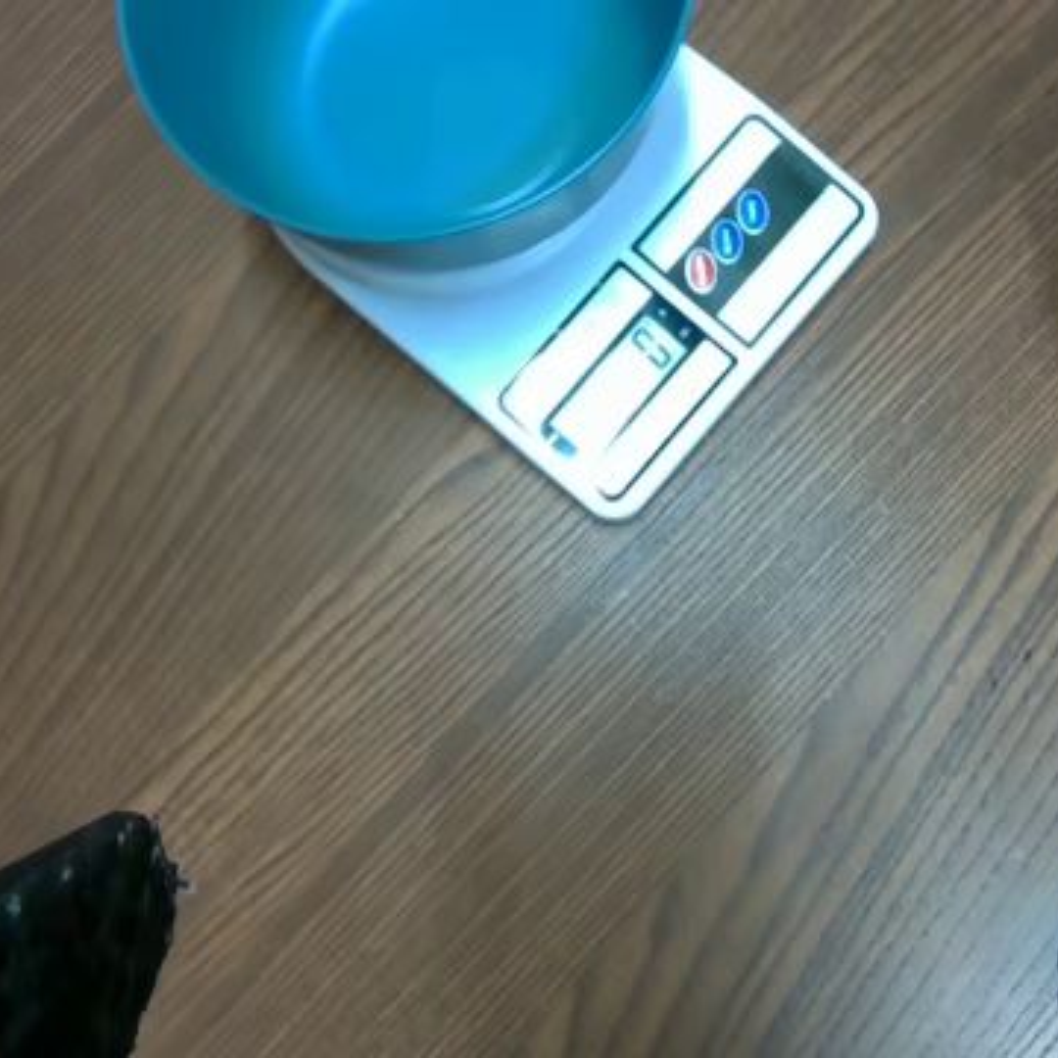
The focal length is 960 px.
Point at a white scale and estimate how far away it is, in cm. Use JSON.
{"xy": [595, 339], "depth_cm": 33.6}
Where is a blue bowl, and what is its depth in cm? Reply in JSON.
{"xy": [386, 119], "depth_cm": 33.5}
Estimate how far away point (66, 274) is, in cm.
37.3
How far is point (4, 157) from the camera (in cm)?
38.1
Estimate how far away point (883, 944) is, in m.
0.325
